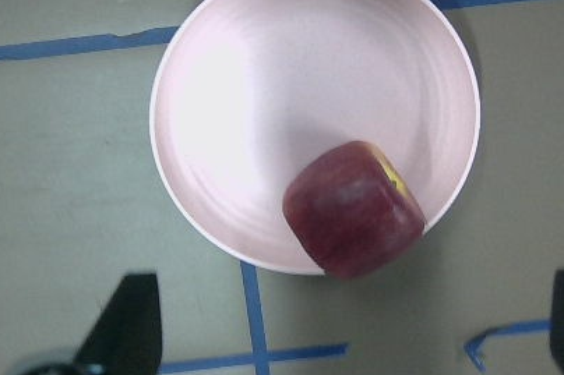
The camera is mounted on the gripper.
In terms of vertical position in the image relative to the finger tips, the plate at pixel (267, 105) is further up.
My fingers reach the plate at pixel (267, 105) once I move 4cm left, 0cm up and 26cm forward.
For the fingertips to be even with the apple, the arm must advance 19cm.
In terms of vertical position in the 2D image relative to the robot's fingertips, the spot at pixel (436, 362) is further down.
